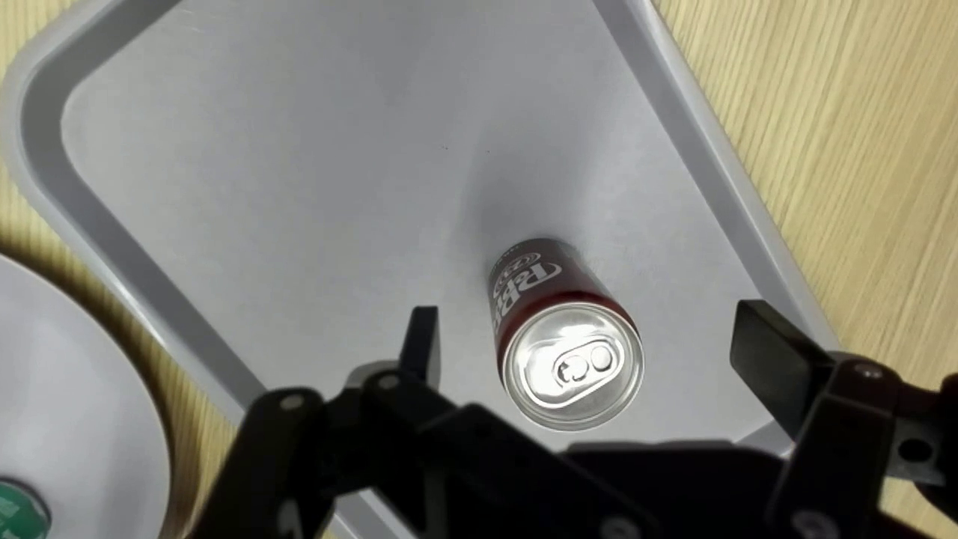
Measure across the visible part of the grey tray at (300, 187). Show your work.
Real size ≈ 37.3 cm
Edges: (37, 211), (776, 228)
Size in pixels = sqrt((776 - 37)^2 + (228 - 211)^2) = 739 px
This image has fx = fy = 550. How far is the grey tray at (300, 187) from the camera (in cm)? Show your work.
Distance from the camera = focal length * real size / size in pixels = 550 * 37.3 / 739 = 27.8 cm
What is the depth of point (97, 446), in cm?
32.3
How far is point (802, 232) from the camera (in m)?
0.305
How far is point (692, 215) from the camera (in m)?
0.300
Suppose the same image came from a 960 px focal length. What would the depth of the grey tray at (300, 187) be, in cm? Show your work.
Distance from the camera = focal length * real size / size in pixels = 960 * 37.3 / 739 = 48.5 cm
